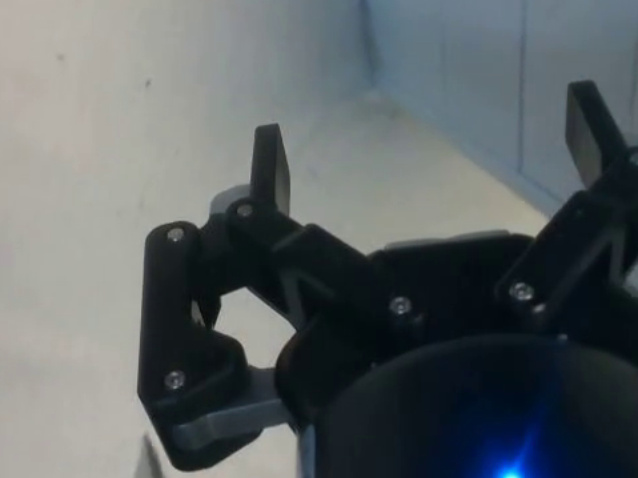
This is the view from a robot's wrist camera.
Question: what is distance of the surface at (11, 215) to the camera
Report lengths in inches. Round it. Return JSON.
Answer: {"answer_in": 21}

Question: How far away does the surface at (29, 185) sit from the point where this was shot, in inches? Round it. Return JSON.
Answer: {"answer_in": 21}

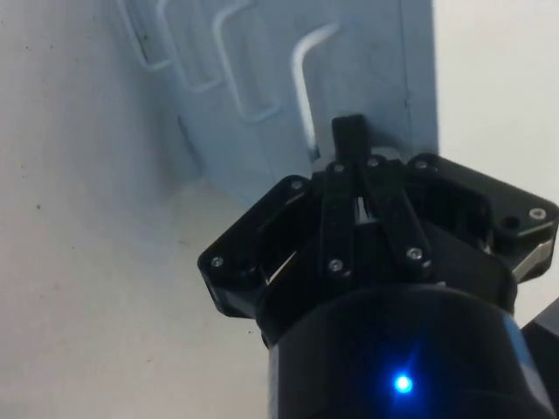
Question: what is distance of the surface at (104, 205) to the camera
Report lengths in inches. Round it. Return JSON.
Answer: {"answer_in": 20}

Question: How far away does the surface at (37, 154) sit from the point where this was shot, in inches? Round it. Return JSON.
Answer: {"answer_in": 18}

